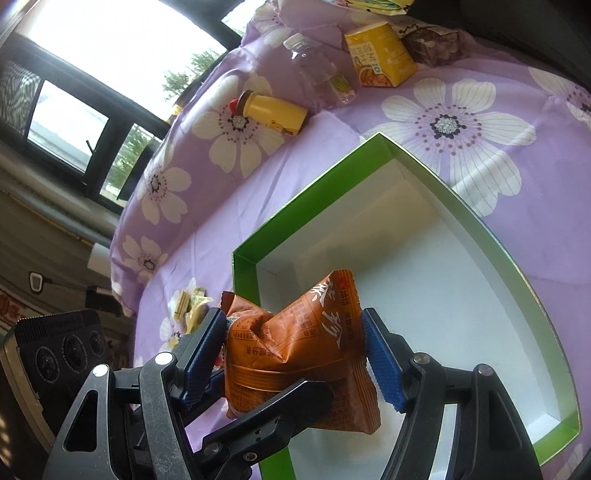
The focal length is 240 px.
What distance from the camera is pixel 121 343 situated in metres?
1.850

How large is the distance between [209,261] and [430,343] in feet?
1.340

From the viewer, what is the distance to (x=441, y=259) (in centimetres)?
17.5

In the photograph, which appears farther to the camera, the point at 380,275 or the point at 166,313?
the point at 166,313

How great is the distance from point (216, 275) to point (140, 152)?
119.7 centimetres

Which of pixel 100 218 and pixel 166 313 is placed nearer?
pixel 166 313

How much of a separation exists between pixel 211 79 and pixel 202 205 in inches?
13.90

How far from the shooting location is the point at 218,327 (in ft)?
0.332

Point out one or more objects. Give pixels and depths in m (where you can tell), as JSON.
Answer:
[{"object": "window", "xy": [101, 44]}, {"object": "green box", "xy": [467, 224], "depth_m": 0.128}]

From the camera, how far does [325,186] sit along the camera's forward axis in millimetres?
223

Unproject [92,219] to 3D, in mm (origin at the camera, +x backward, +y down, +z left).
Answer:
(-1091, -142, 1273)

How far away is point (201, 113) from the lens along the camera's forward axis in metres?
0.481

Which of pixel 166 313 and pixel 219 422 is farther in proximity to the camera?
pixel 166 313

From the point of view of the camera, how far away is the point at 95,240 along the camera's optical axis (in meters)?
1.076

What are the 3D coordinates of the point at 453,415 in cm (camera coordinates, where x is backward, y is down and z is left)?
(-10.8, 12.7, -11.7)

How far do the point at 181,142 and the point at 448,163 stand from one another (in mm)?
562

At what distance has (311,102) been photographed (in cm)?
41.8

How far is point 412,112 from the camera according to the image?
0.275 meters
